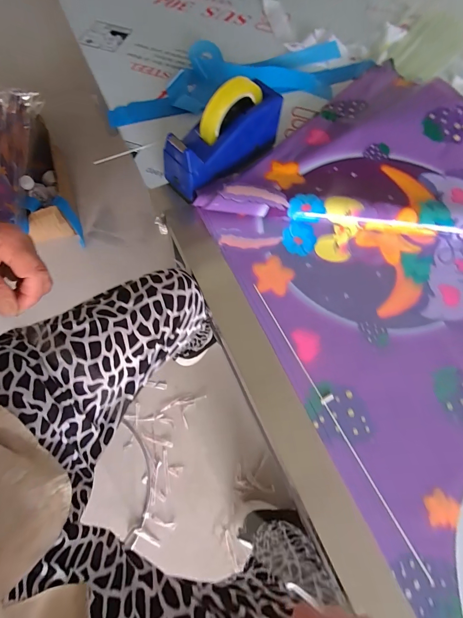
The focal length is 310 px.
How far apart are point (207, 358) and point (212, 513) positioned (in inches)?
13.37

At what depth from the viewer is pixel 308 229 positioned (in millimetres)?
481

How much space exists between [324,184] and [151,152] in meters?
0.300

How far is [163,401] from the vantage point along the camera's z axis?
2.754 feet

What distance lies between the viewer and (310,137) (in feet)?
1.657

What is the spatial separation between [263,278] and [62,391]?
0.292 metres

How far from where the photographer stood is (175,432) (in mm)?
822

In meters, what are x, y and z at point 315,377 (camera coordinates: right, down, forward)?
(0.106, 0.082, 0.426)

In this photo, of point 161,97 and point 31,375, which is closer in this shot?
point 31,375

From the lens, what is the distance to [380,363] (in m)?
0.441

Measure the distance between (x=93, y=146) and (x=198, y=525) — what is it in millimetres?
1126

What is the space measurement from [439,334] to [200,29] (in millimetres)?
832

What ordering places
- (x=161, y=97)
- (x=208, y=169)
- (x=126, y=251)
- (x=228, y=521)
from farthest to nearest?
(x=126, y=251) > (x=228, y=521) > (x=161, y=97) > (x=208, y=169)

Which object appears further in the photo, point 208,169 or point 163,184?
point 163,184

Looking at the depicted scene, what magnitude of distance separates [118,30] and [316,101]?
19.28 inches

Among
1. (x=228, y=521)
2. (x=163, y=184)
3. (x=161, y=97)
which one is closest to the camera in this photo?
(x=163, y=184)

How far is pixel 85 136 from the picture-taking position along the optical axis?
0.963 metres

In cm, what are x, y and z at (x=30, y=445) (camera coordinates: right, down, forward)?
(-20.0, 13.1, 32.1)

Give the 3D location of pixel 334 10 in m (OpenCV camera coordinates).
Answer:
(0.276, -0.803, 0.747)

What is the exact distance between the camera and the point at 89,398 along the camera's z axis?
0.368 m

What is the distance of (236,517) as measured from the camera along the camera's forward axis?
783 millimetres

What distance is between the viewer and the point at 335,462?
0.406 metres
